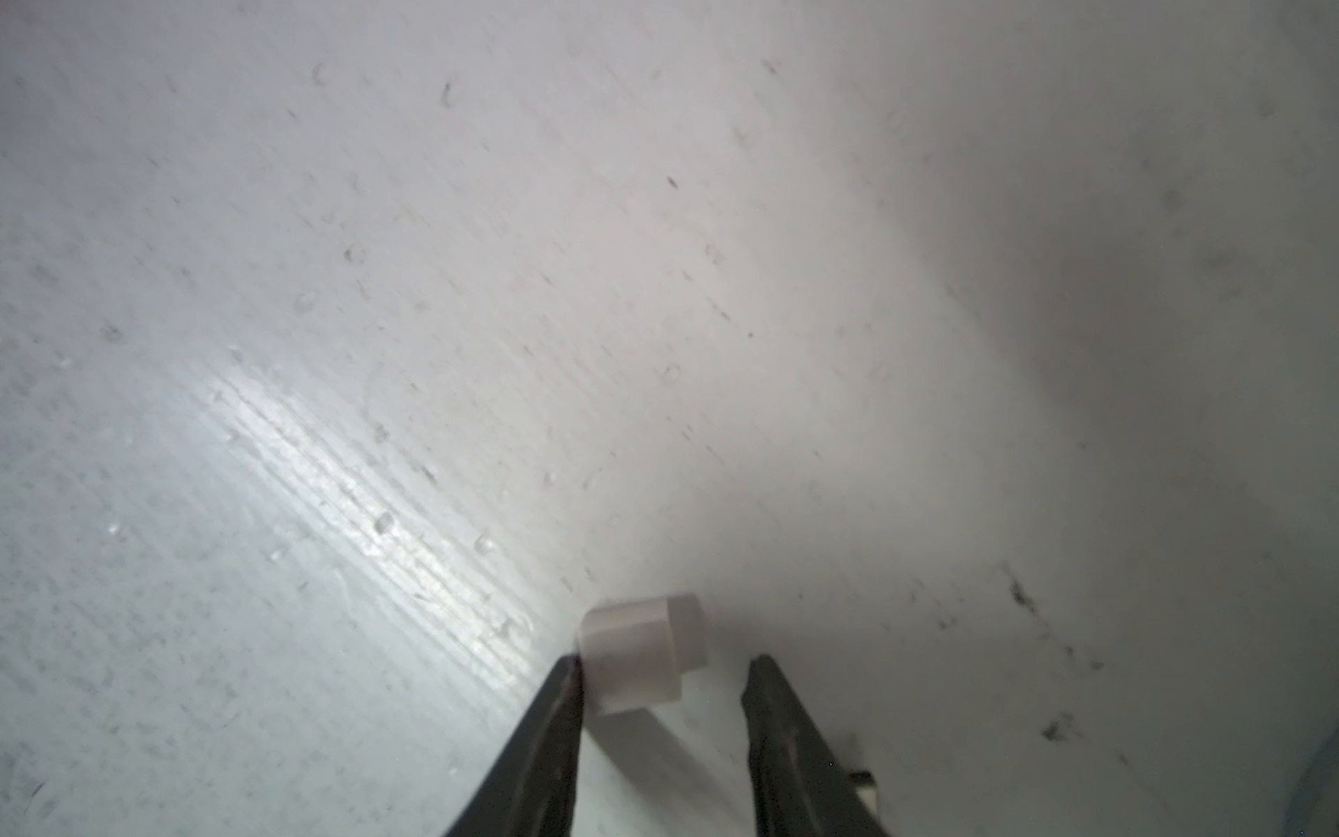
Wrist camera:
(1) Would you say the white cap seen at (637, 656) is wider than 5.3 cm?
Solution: nope
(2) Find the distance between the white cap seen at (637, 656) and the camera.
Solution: about 9.1 cm
